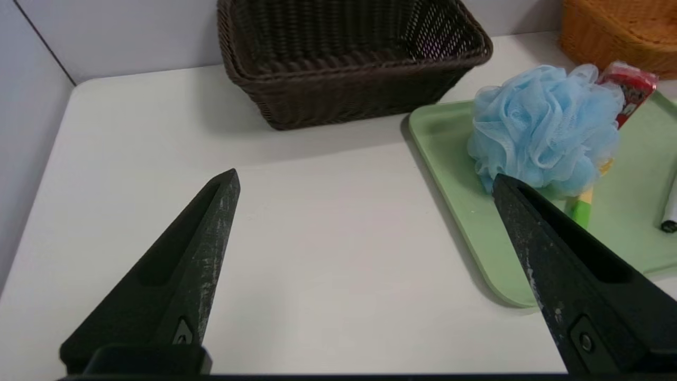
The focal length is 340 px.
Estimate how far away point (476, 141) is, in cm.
36.7
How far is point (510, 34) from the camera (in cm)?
58.2
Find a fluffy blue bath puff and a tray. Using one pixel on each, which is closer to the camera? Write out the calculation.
Fluffy blue bath puff: at (543, 139), depth ≈ 31.0 cm
Tray: at (633, 188), depth ≈ 38.3 cm
Comparison: 31.0 < 38.3
Closer to the camera: fluffy blue bath puff
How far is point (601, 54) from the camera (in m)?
0.479
